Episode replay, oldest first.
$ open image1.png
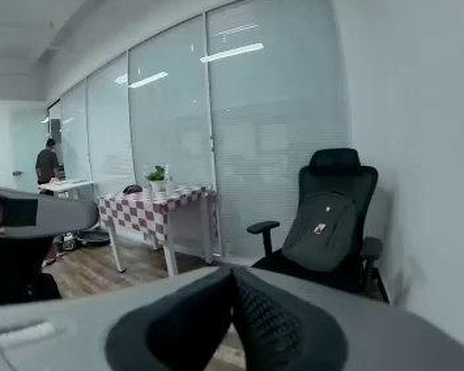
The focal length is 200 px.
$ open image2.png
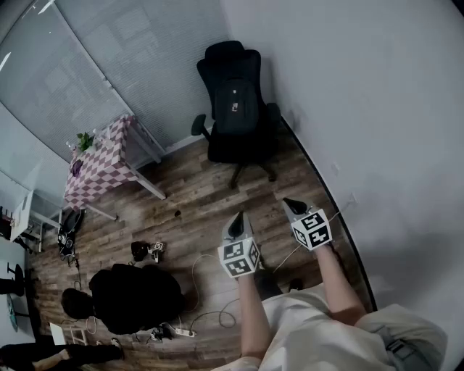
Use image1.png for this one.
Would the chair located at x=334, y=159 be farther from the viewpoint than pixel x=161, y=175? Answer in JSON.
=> {"answer": false}
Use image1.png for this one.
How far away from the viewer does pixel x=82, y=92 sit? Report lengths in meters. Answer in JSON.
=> {"answer_m": 2.41}
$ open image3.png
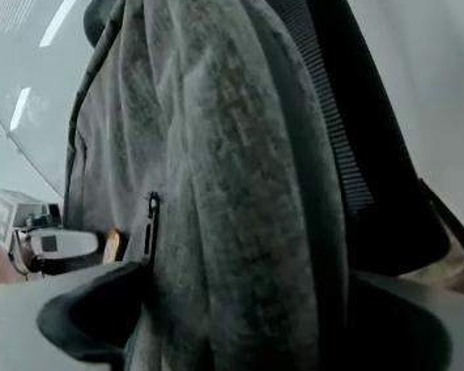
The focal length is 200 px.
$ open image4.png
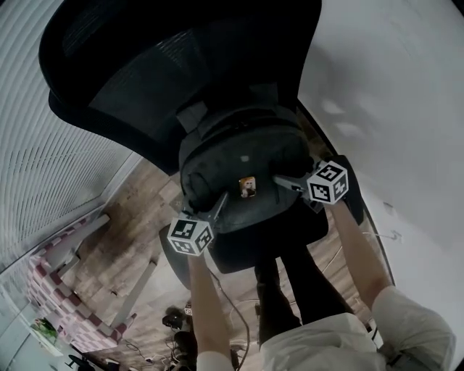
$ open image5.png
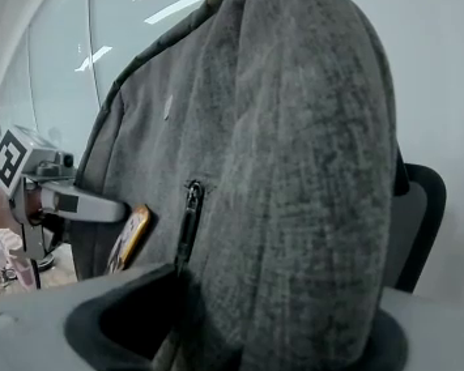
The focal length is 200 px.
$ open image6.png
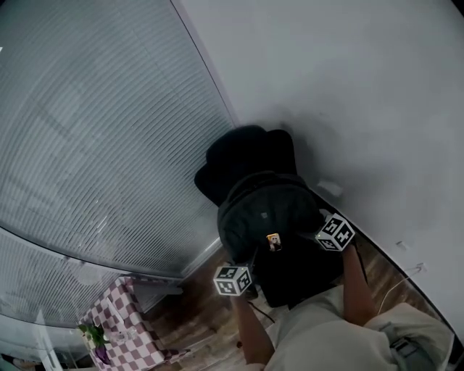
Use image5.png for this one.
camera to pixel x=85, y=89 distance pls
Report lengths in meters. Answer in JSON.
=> {"answer_m": 0.84}
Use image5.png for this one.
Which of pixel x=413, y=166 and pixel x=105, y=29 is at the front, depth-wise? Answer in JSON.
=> {"answer": "pixel x=413, y=166"}
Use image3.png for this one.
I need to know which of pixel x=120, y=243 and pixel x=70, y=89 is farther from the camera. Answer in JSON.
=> {"answer": "pixel x=70, y=89"}
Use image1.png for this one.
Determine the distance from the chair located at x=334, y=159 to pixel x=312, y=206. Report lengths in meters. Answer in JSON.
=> {"answer_m": 0.38}
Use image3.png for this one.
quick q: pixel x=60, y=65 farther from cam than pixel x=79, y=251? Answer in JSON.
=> {"answer": true}
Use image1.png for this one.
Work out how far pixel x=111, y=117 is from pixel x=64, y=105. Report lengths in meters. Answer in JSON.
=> {"answer_m": 1.64}
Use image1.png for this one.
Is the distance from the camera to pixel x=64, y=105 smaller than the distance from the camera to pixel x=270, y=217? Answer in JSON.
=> {"answer": false}
